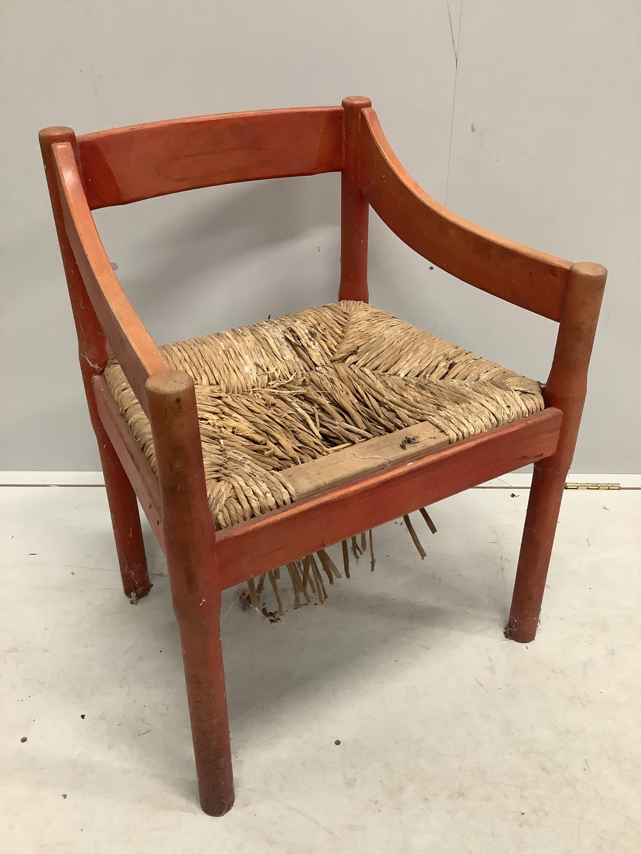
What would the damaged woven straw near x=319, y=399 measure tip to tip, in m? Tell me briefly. Around 0.6 m long.
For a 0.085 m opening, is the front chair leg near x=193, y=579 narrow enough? Yep.
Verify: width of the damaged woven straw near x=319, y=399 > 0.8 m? Nope.
